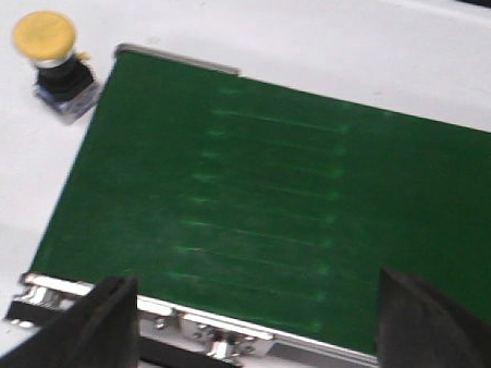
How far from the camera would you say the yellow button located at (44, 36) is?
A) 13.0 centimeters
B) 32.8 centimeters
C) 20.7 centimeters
B) 32.8 centimeters
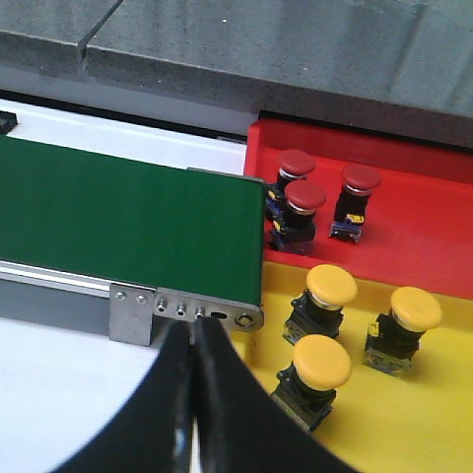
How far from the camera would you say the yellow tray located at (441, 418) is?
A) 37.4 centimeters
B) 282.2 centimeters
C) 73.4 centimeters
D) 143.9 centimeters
A) 37.4 centimeters
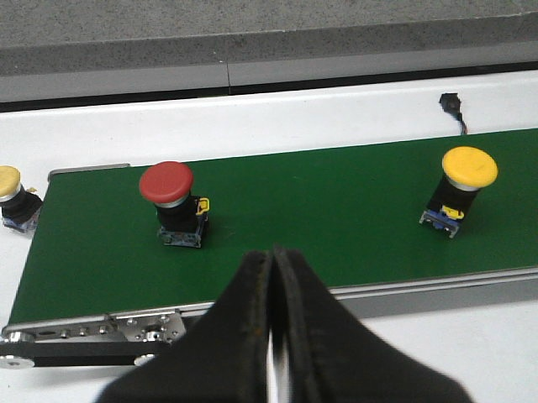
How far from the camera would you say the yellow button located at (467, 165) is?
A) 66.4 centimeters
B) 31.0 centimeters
B) 31.0 centimeters
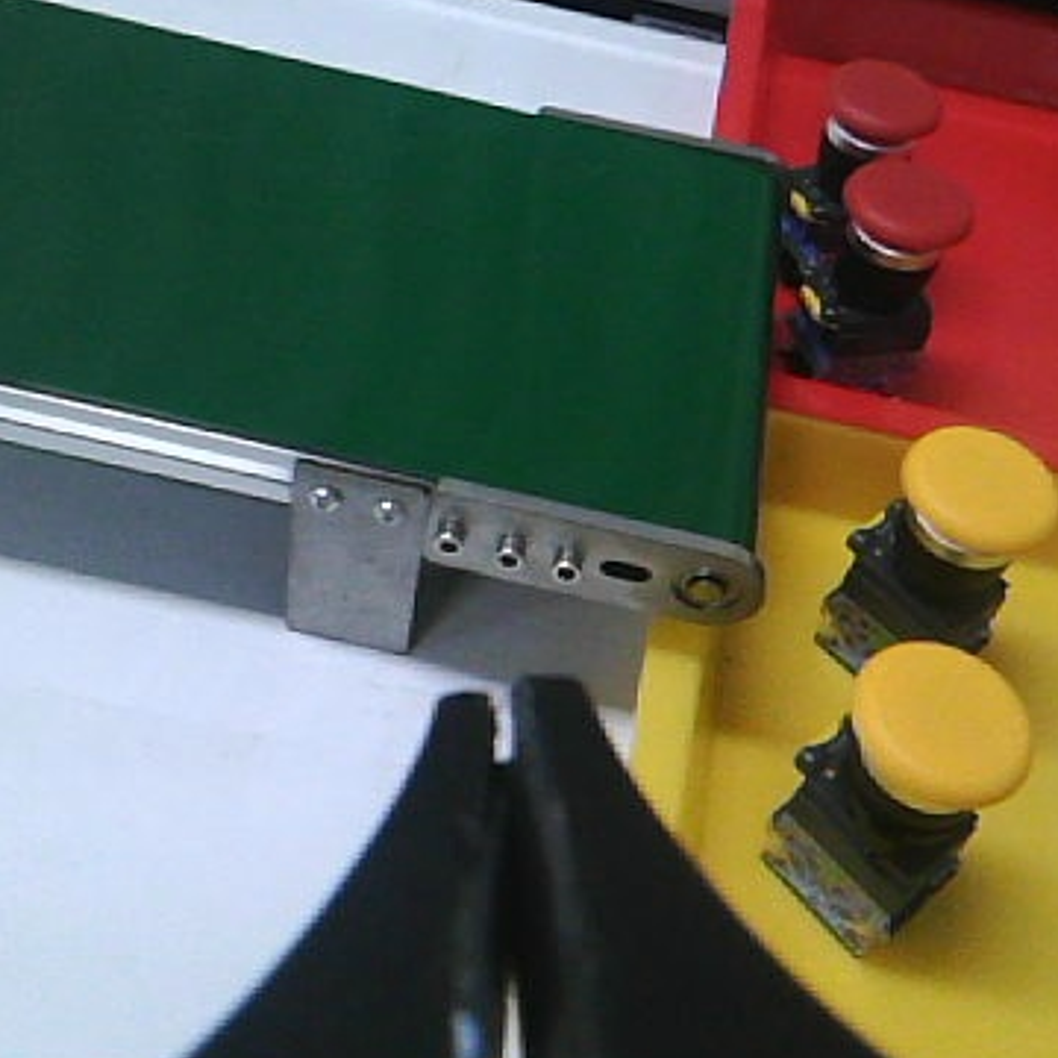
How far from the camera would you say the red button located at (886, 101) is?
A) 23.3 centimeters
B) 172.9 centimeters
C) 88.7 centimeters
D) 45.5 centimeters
D) 45.5 centimeters
